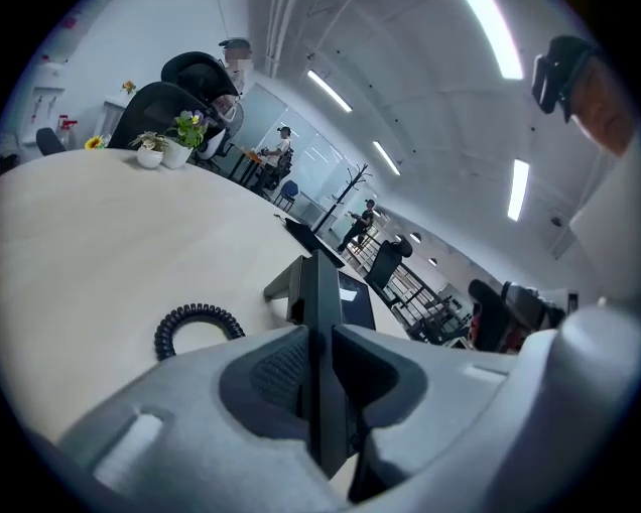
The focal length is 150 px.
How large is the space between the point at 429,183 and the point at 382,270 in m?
4.495

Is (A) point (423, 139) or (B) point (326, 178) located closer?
(A) point (423, 139)

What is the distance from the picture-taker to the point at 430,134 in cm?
248.0

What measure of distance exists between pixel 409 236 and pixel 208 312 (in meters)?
6.626

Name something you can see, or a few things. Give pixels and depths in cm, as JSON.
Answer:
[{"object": "telephone handset", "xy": [325, 322], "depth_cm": 11.4}]

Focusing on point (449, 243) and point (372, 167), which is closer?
point (449, 243)

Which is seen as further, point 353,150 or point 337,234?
point 337,234

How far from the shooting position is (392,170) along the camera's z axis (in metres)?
4.899

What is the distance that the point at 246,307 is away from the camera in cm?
17.3

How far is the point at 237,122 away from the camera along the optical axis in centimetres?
274.0

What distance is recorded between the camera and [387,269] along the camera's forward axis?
1592mm

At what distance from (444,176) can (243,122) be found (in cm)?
563.1

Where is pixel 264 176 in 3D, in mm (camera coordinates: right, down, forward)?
(-1318, -1871, 3219)

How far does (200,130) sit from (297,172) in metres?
4.346

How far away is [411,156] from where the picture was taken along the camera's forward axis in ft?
12.028

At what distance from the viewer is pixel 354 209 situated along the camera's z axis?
210.76 inches

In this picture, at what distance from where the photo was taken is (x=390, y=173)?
4950 mm

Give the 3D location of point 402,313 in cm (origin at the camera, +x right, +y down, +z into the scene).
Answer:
(211.3, 149.4, 353.3)
